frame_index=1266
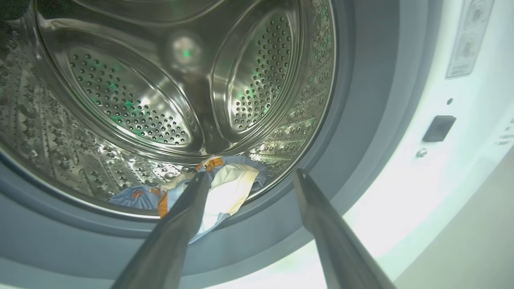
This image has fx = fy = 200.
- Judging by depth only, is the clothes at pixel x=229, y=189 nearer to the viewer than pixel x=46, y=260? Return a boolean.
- False
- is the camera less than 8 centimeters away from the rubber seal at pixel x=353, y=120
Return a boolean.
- False
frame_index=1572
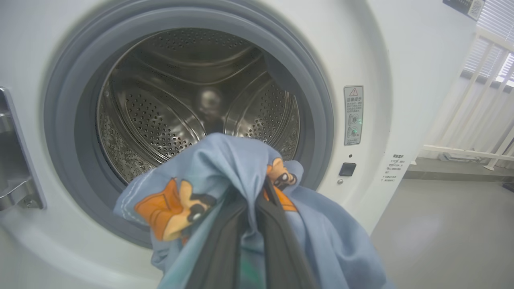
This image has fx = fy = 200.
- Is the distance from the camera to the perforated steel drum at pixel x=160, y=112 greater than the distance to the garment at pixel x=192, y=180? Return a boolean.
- True
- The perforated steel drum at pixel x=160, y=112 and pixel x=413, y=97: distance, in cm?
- 56.4 centimeters
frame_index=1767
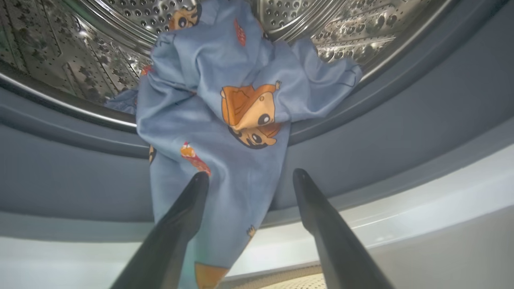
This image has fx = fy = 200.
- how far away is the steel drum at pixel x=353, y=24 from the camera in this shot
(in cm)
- 29.4 centimeters
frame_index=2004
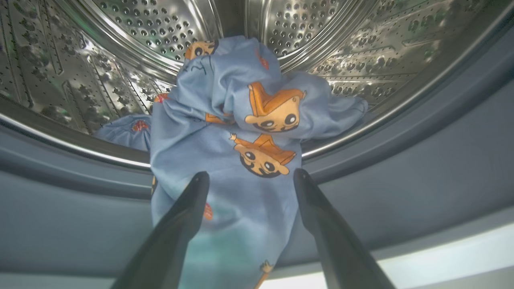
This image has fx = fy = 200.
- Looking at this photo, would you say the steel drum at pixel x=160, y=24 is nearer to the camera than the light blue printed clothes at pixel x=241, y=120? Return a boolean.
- False
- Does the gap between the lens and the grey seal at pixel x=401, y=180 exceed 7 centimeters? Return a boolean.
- True
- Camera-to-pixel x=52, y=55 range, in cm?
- 24.0 centimeters
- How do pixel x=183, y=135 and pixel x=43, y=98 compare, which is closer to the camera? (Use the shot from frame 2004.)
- Pixel x=183, y=135
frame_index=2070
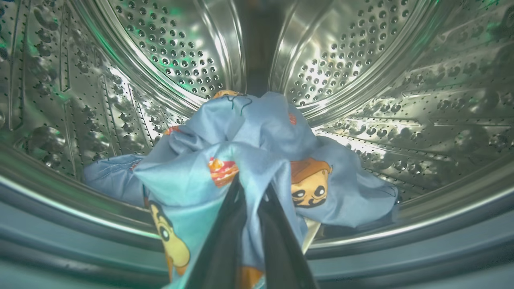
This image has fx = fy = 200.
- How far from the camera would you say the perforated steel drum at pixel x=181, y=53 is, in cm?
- 32.1 centimeters
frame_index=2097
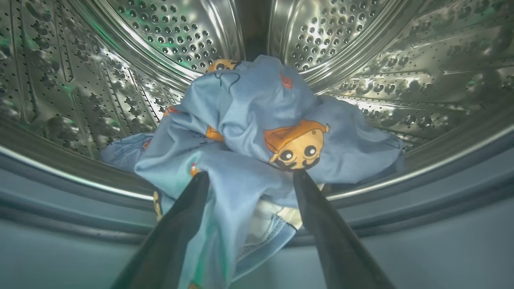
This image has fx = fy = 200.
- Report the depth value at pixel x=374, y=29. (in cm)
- 30.8 centimeters
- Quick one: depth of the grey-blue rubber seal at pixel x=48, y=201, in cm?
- 10.1 centimeters
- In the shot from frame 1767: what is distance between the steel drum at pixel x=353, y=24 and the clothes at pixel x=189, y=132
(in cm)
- 31.9 centimeters
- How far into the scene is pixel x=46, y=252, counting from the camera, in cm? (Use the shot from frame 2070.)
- 9.3 centimeters
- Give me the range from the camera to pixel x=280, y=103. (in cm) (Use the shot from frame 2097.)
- 13.8 centimeters
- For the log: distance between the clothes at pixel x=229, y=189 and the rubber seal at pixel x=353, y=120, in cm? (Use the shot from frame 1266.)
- 16.9 centimeters
